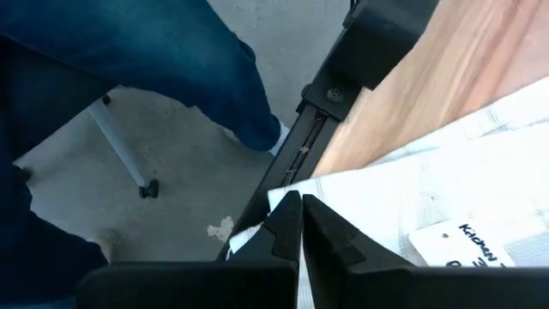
From the hand camera, give the paper tag's vertical offset from the gripper centerline. 32 mm down.
Does the paper tag lie on the left-hand or right-hand side of the gripper? Right.
How far does the arm still need to advance before the fingertips are even with the paper tag? 15 mm.
